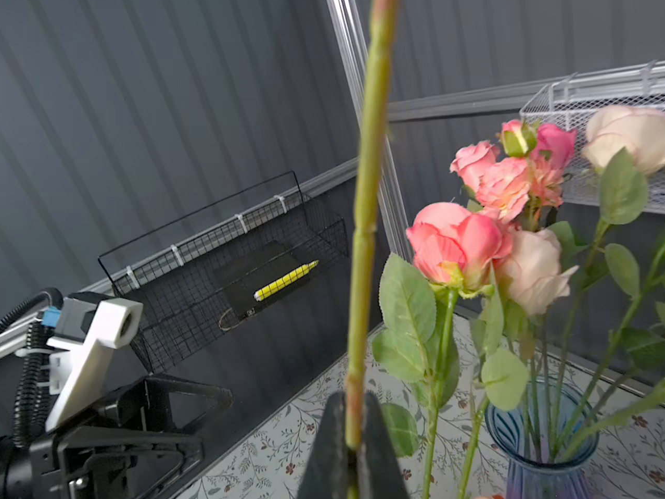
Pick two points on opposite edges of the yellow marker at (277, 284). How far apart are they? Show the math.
Real span ≈ 12.5 cm
Edges: (254, 298), (318, 261)
Apparent span = sqrt((318 - 254)^2 + (298 - 261)^2) = 74 px
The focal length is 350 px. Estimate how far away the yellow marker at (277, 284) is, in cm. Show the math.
Depth = focal length * real span / apparent span = 350 * 12.5 / 74 = 59.1 cm
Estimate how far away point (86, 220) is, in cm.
55.6
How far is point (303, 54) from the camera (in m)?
0.736
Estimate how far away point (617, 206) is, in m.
0.291
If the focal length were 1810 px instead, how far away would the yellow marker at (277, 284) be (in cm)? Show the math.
Depth = focal length * real span / apparent span = 1810 * 12.5 / 74 = 305.7 cm
